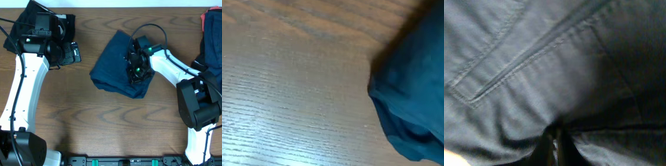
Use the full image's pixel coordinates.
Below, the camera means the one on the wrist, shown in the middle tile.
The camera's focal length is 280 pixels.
Input: So how far away from us is the surface at (402, 129) in this picture? Answer in inches.
Output: 11.8
Input: Compute the depth of the surface at (278, 134) in camera coordinates. Answer in inches.
Output: 11.5
Input: depth of the surface at (309, 108)
Answer in inches.
Output: 11.5
Input: I need to know if the surface at (335, 112) is closer than 6in to the camera.
Output: no
Input: Could you estimate how far the surface at (236, 56) is from the camera? Answer in inches.
Output: 10.7
Input: Camera distance of the surface at (297, 68)? Answer in inches.
Output: 11.1
